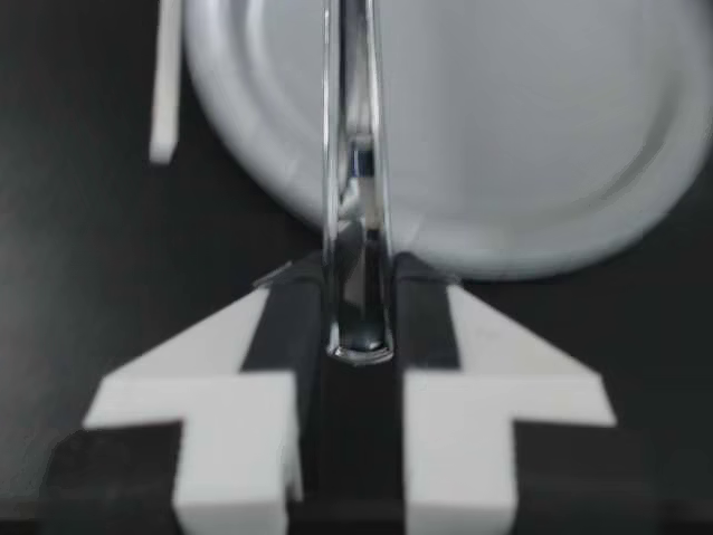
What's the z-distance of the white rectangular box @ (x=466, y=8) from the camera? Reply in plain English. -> I can't answer that: there isn't a white rectangular box in the photo.
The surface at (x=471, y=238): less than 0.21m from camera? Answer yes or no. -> no
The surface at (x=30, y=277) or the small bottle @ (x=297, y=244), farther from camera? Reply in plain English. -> This image doesn't seem to have a small bottle in it.
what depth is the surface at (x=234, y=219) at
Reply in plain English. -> Roughly 0.296m from the viewpoint.
